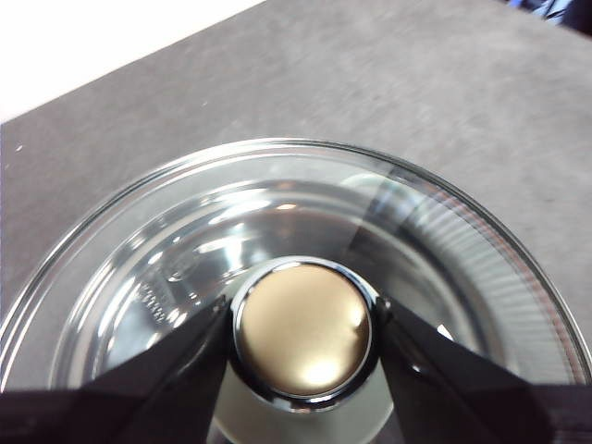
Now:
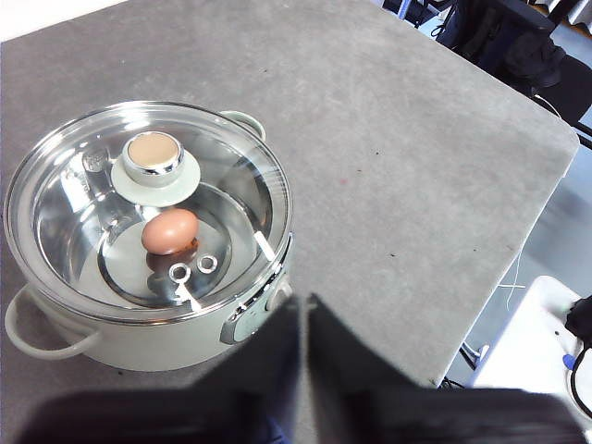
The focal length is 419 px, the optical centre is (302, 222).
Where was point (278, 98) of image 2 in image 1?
[399, 133]
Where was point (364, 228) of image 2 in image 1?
hidden
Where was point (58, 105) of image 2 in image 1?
[132, 167]
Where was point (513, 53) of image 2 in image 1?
out of view
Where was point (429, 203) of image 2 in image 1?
out of view
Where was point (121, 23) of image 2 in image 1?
[199, 57]
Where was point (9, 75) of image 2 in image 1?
[74, 132]
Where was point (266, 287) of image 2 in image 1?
out of view
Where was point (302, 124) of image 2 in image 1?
[435, 166]
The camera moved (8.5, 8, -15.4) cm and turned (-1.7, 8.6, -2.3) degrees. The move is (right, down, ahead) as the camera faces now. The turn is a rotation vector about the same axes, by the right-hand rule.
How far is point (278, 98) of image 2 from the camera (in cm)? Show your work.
Match in image 1: (399, 133)
Lens distortion: small
Without the rotation = (399, 133) rotated by (1.7, -8.6, 2.3) degrees = (339, 125)
Shift in x = 339 − 278 = 61 px
Pixels from centre = 339 − 302 = 37 px
Depth = (focal length × move right − pixels from centre × move ahead) / shift = (419 × 8.5 − 37 × (-15.4)) / 61 = (3561.5 − (-569.8)) / 61 = 4131.3 / 61 = 67.7 cm
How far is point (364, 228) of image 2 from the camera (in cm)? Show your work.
Match in image 1: hidden, so can't triangulate
Depth ≈ 57.0 cm
